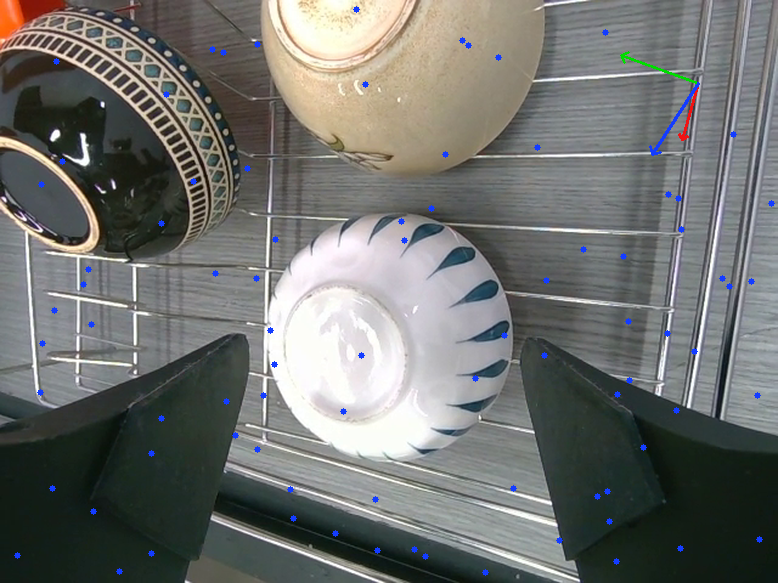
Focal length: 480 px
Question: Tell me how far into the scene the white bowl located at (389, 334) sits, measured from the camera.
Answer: 17.4 centimeters.

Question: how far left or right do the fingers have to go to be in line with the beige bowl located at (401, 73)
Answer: Right 0.6 centimeters.

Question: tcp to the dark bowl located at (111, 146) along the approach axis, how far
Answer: 7.6 centimeters.

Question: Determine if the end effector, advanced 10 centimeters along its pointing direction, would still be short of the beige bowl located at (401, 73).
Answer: No.

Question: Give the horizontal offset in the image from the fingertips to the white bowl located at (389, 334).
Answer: Right 0.2 centimeters.

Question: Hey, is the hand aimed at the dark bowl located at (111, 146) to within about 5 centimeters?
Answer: No.

